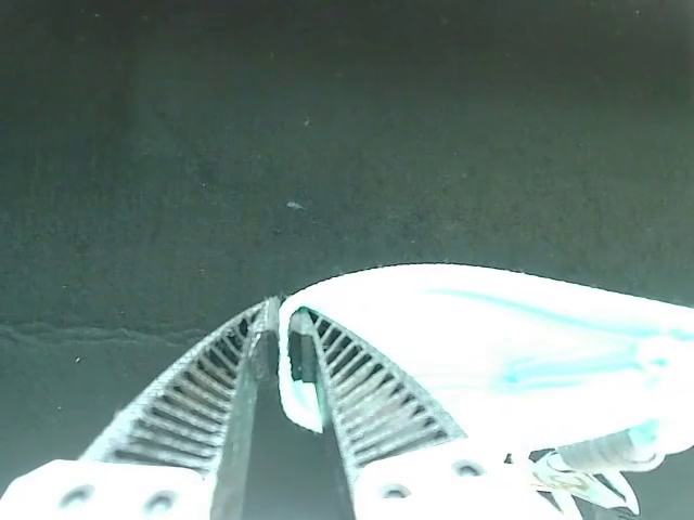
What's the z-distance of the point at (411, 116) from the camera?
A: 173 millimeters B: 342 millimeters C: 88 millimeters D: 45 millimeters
B
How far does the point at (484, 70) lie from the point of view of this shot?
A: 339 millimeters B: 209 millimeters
A
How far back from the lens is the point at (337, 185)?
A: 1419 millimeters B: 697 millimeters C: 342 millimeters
C
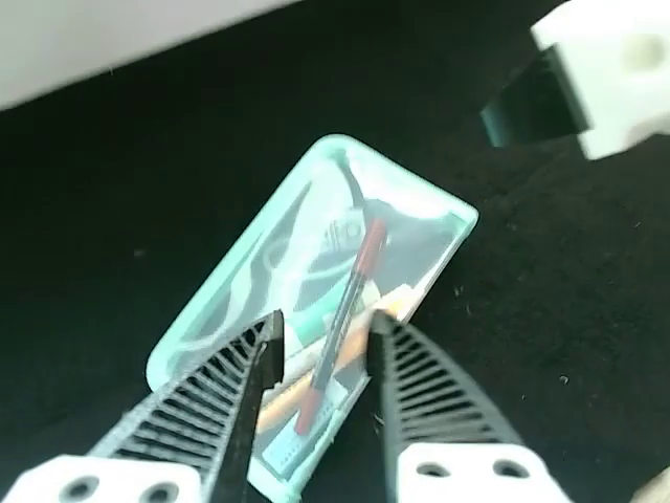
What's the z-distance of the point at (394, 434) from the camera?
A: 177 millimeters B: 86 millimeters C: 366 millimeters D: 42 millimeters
B
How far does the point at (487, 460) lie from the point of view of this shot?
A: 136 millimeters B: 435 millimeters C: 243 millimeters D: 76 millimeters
D
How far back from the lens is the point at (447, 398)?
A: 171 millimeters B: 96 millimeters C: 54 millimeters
B
